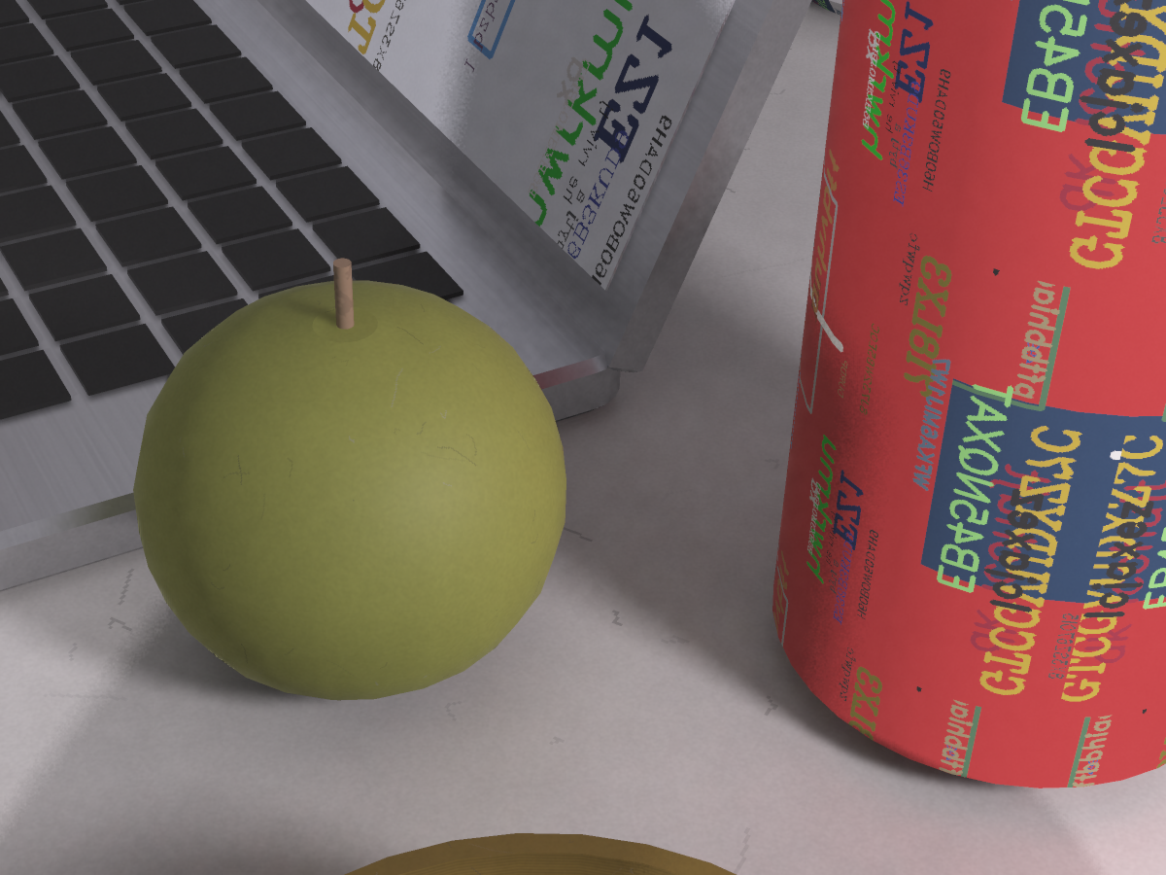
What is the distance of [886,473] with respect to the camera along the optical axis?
263 millimetres

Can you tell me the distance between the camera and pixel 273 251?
38.0 centimetres

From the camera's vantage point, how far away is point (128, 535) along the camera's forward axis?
0.322 m

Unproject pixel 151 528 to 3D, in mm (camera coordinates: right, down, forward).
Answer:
(-61, 13, 278)

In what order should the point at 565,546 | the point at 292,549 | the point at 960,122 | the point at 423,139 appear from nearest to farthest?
the point at 960,122
the point at 292,549
the point at 565,546
the point at 423,139

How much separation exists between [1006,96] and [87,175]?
235 millimetres

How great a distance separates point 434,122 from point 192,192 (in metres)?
0.052

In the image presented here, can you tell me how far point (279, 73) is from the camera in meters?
0.443

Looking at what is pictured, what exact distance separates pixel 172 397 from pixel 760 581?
0.104m

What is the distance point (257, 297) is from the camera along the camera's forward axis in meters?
0.368

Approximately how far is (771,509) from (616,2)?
0.099 meters

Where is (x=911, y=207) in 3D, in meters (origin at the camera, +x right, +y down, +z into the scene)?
(0.040, -0.028, 0.241)

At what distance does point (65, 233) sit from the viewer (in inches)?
15.07

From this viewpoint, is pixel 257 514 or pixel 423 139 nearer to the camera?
pixel 257 514

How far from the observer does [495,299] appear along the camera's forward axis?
37.0 centimetres

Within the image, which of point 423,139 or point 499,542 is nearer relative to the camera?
point 499,542

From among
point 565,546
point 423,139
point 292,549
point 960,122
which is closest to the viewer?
point 960,122

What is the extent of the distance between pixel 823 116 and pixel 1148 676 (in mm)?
220

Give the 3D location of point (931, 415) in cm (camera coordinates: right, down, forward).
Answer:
(4.5, -0.3, 25.3)

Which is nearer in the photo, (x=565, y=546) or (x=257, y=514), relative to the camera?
(x=257, y=514)

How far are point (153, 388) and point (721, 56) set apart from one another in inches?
4.52

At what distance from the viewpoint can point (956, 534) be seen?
26.0cm

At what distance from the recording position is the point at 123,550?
0.323 metres
